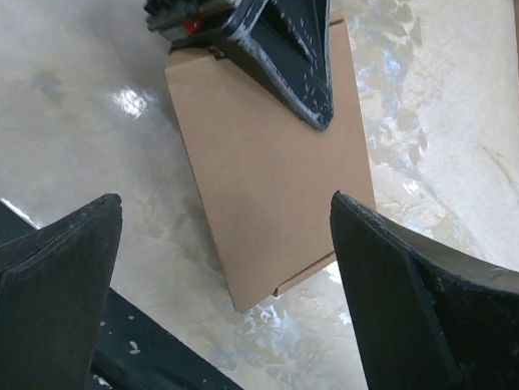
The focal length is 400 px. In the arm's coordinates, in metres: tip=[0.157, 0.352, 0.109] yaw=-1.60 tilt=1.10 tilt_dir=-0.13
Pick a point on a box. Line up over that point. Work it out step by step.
Box: at (268, 171)
Where the gripper would land: (209, 210)
Gap right in the picture ≈ 0.030 m
Gap up in the picture ≈ 0.020 m
Picture right, in the arm's axes = (cos(yaw), sin(yaw)) = (cos(-1.60), sin(-1.60)) = (-0.029, -1.000)
Picture up, in the arm's axes = (-sin(yaw), cos(yaw)) = (1.000, -0.029)
Move = gap right × picture right + gap up × picture up = 0.030 × (-0.029, -1.000) + 0.020 × (1.000, -0.029) = (0.019, -0.031) m
Goal = tip + move = (0.157, 0.352) + (0.019, -0.031) = (0.176, 0.321) m
Distance to move = √(0.019² + (-0.031)²) = 0.036 m
Lined up already (within 0.02 m)? 0.036 ≥ 0.02, so no
